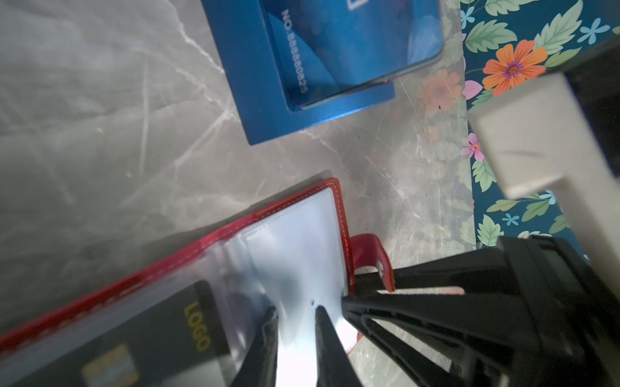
Check whether the end effector's approach axis comes within 5 centimetres of the bluish card at (345, 44). Return a boolean.
Answer: false
how far forward must the claw go to be level with the bluish card at (345, 44)
Answer: 2.7 centimetres
